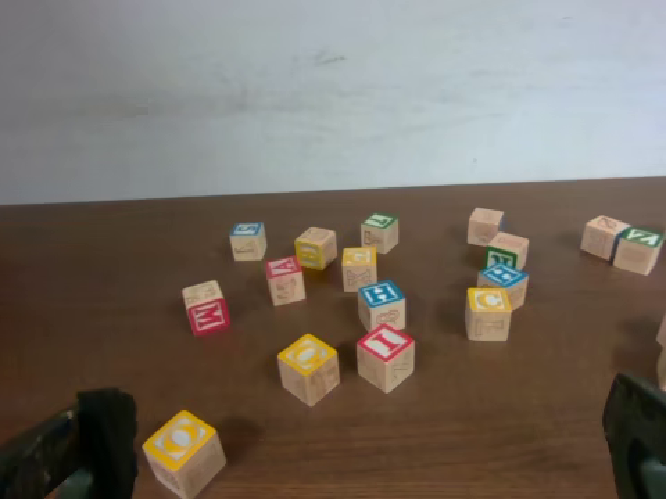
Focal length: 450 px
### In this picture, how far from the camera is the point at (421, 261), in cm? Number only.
45.7

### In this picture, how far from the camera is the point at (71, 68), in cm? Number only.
57.3

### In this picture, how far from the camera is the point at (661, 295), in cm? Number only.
37.5

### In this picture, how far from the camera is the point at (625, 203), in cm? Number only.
53.2

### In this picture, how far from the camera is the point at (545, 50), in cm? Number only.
52.0

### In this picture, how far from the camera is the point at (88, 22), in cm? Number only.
54.3

